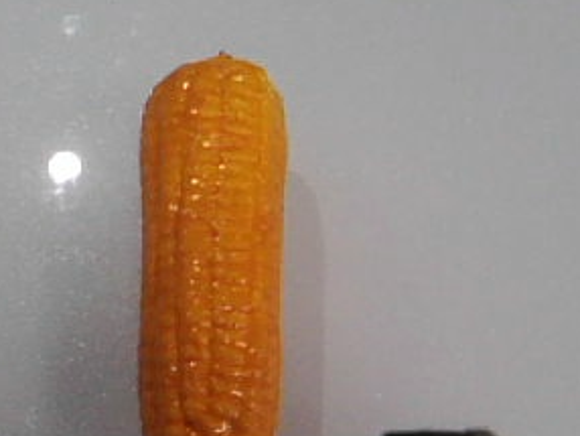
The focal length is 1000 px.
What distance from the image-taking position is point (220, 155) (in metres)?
0.28

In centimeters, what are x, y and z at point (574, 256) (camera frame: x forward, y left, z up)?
(31.6, -8.7, -1.2)

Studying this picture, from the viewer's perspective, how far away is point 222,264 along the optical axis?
0.27 m

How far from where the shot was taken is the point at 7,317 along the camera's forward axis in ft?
1.00

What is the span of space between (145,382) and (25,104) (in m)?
0.13

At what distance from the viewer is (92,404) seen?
0.29 meters

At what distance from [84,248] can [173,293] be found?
0.06m

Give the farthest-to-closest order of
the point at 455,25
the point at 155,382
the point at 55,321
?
1. the point at 455,25
2. the point at 55,321
3. the point at 155,382

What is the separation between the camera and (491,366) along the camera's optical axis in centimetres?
30.0

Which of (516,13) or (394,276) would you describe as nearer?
(394,276)

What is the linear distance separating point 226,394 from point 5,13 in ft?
0.59

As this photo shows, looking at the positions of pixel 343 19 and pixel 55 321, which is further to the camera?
pixel 343 19

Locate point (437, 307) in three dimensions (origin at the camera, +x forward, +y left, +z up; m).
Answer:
(0.309, -0.044, -0.027)

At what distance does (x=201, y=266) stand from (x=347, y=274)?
0.06 meters

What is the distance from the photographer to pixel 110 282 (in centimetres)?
31.2

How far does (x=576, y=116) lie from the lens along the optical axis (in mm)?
338

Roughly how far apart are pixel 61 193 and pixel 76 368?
0.201 ft

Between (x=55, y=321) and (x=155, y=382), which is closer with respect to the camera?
(x=155, y=382)

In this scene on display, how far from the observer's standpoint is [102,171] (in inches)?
12.99

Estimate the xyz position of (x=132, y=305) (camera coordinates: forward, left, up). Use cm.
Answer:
(30.8, 4.9, -2.7)

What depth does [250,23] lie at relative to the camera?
357mm

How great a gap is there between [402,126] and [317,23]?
0.05 m

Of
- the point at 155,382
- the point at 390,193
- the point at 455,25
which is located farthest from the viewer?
the point at 455,25
